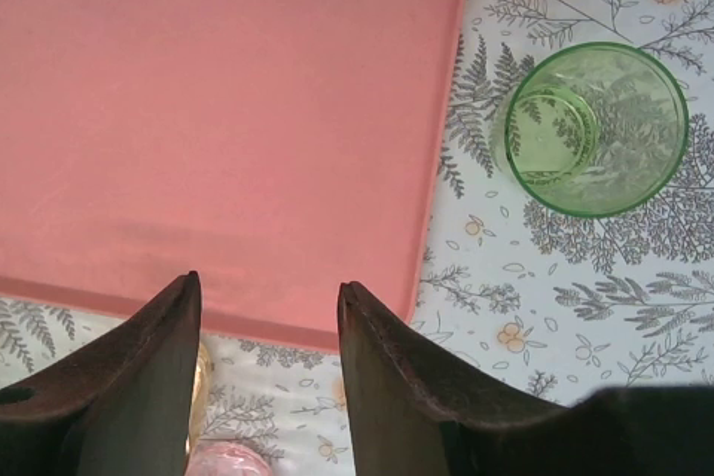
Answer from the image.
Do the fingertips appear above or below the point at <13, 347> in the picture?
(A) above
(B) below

A

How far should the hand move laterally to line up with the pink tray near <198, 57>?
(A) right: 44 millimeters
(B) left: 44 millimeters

B

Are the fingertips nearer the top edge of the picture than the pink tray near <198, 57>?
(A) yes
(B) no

B

